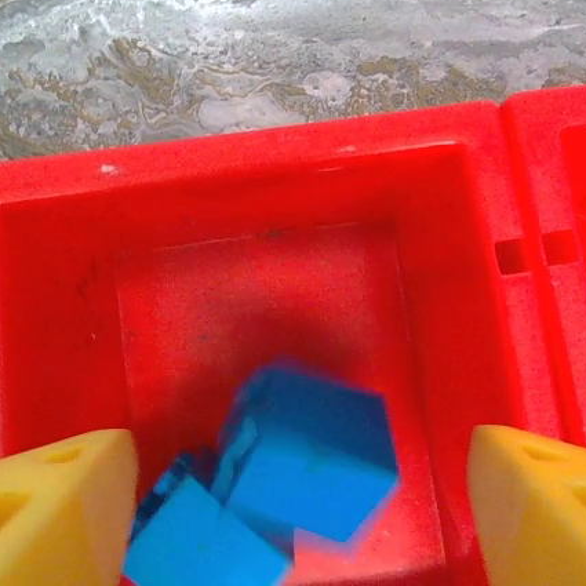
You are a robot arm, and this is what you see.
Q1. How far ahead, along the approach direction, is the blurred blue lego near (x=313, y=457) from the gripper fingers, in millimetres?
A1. 29

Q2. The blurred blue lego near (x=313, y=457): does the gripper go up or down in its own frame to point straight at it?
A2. down

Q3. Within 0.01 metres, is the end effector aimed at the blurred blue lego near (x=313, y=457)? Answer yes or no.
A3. no

